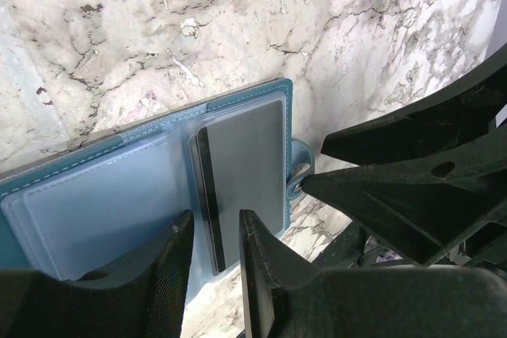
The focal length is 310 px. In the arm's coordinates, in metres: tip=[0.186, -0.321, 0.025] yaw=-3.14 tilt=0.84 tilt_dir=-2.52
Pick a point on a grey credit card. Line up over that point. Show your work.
Grey credit card: pixel (237, 146)
Spot straight below the gripper: (208, 211)
Error right in the image ~ 0.019 m
Error up in the image ~ 0.029 m
Image right, in the arm's axes = (cos(yaw), sin(yaw)) = (cos(-3.14), sin(-3.14)) = (-1.000, -0.002)
Image up, in the arm's axes = (-sin(yaw), cos(yaw)) = (0.002, -1.000)
Move = error right * image right + error up * image up = 0.019 * (-1.000, -0.002) + 0.029 * (0.002, -1.000) = (-0.019, -0.029) m
New position = tip + move = (0.186, -0.321) + (-0.019, -0.029) = (0.167, -0.350) m
Length of the move = sqrt((-0.019)**2 + (-0.029)**2) = 0.035 m
Lined up already (within 0.02 m)? 0.035 >= 0.02, so no
